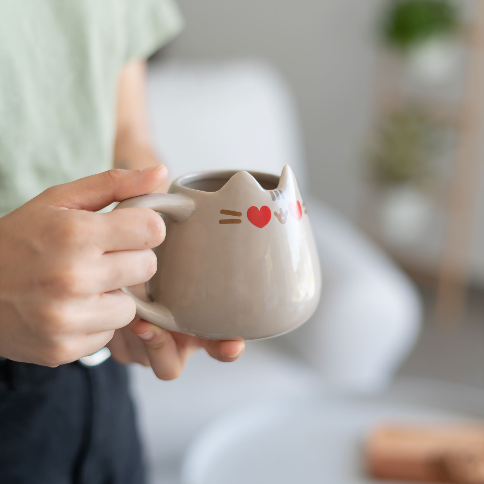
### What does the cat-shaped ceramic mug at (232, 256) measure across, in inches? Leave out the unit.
5.1

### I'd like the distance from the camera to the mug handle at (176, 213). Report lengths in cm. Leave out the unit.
52.2

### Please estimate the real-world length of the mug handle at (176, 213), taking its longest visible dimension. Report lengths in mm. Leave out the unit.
85

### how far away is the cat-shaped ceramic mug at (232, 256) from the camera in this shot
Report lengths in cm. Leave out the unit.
51.9

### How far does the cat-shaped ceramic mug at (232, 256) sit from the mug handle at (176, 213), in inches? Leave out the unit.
1.8

